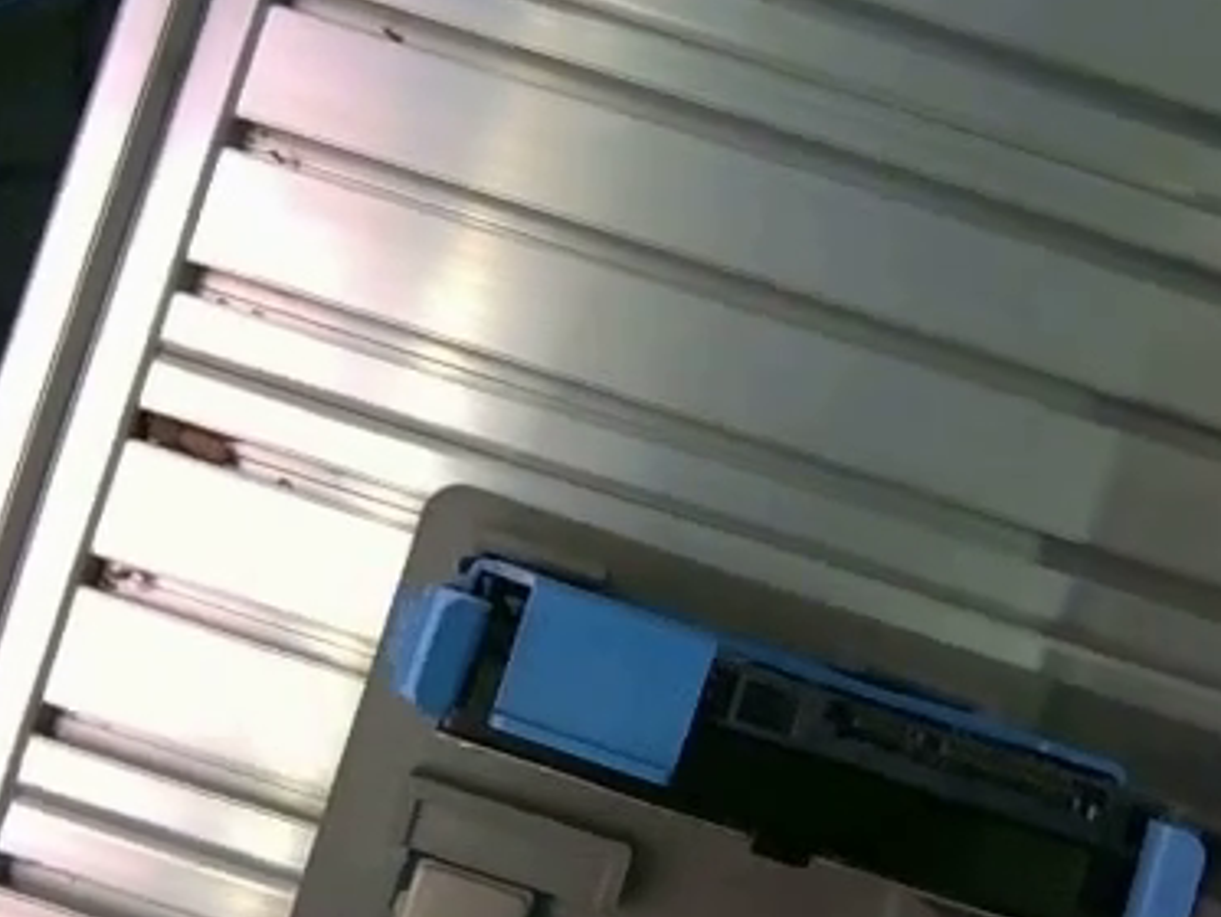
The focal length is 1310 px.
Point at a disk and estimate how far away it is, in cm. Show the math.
Location: (826, 731)
Edges: (394, 626), (1204, 889)
Size in pixels = sqrt((1204 - 394)^2 + (889 - 626)^2) = 852 px
Physical size: about 11.4 cm
Distance from the camera = focal length * physical size / size in pixels = 1310 * 11.4 / 852 = 17.5 cm
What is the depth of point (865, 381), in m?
0.339
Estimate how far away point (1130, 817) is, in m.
0.179
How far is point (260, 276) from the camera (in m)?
0.339
